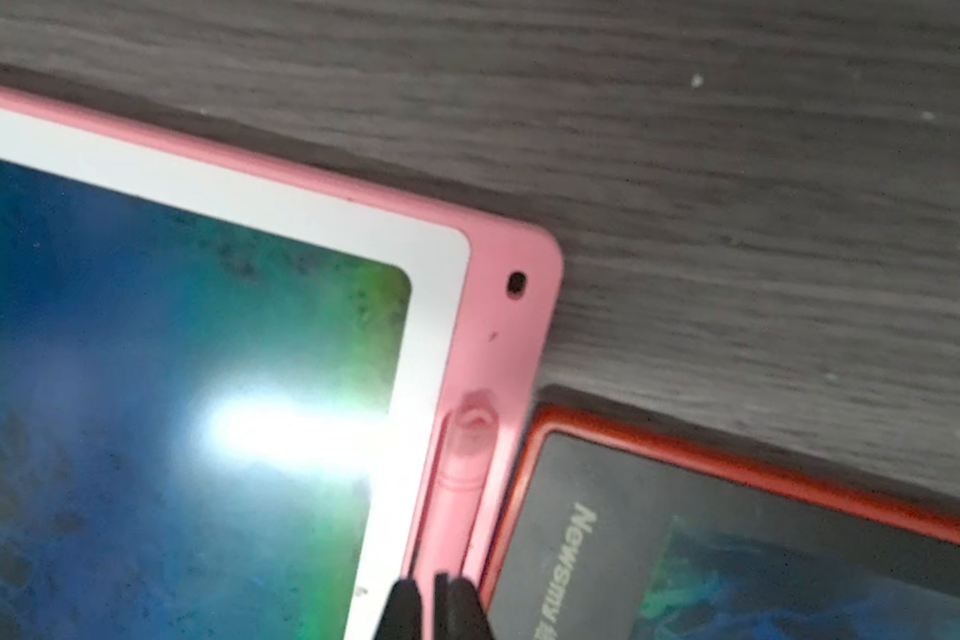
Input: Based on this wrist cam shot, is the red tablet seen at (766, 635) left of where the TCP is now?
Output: No
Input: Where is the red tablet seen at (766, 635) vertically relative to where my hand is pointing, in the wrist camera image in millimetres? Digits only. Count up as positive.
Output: -29
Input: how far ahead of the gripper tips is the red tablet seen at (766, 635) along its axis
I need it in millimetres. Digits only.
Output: 15
